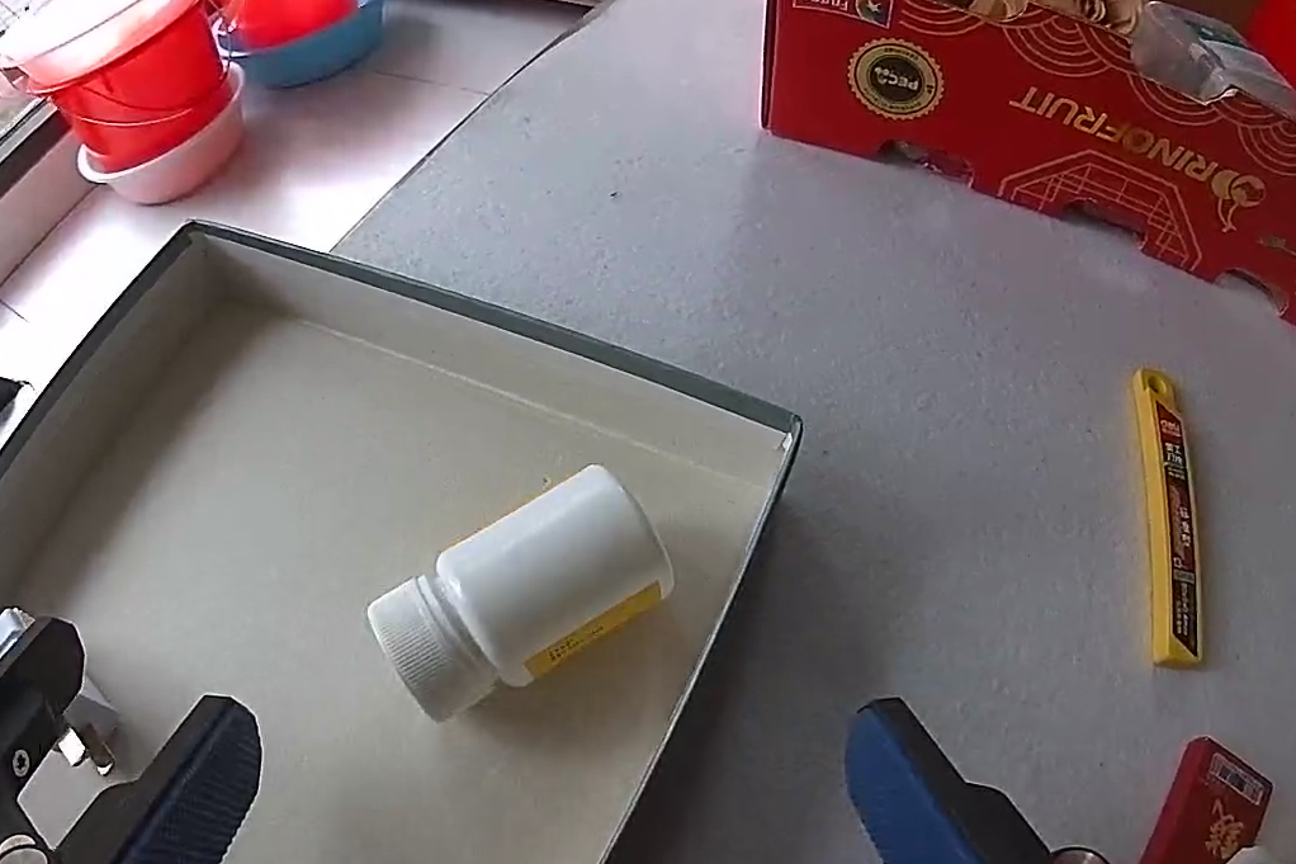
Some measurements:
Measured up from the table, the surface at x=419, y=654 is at 1.5 inches.
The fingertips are 2.3 inches off the table.
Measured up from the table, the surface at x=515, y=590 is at 1.6 inches.
